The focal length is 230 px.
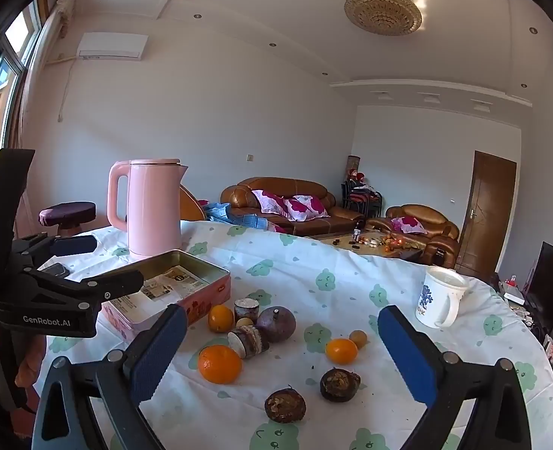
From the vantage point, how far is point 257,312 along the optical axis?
313mm

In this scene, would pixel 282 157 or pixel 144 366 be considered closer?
pixel 144 366

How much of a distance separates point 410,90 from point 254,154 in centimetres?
286.2

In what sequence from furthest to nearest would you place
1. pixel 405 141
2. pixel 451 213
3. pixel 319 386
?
pixel 405 141, pixel 451 213, pixel 319 386

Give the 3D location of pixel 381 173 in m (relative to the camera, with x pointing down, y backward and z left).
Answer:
(-1.038, -4.176, -2.054)

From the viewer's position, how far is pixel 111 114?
5.785 ft

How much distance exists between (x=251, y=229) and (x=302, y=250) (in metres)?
0.143

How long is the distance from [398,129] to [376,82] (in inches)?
44.01

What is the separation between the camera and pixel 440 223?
3.052 metres

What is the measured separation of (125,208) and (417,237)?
3739mm

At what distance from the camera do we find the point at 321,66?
10.151 ft

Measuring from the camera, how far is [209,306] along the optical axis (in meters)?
0.327

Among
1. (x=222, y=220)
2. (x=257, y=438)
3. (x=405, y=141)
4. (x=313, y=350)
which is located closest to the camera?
(x=257, y=438)

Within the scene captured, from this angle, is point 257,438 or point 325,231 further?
point 325,231

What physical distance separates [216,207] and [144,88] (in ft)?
5.739

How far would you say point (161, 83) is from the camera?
2027mm

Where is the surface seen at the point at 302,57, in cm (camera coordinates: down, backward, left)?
(-259.6, -286.7, -37.5)

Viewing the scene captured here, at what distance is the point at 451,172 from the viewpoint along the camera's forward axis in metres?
3.160

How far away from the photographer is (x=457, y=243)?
106.66 inches

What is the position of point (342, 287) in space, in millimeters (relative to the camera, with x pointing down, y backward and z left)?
(131, -464, -140)

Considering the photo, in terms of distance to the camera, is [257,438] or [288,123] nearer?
[257,438]

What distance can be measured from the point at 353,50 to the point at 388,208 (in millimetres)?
2726

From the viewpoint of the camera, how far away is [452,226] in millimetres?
2927
